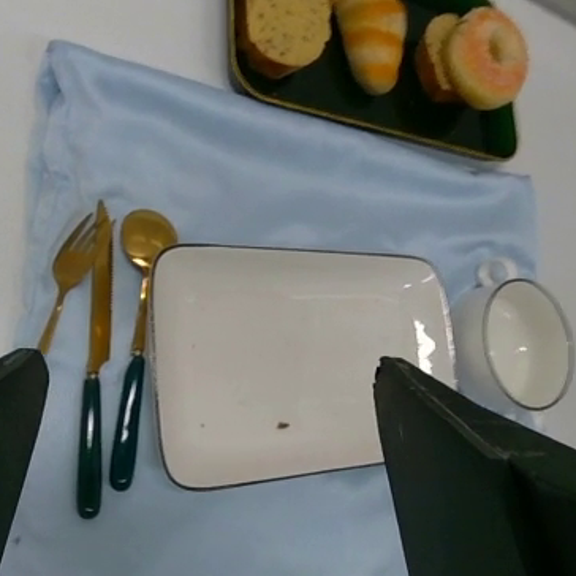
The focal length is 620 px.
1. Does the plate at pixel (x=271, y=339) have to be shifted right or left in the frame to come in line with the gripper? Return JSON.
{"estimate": "left"}
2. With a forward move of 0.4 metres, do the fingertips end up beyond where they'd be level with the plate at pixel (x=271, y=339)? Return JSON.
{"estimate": true}
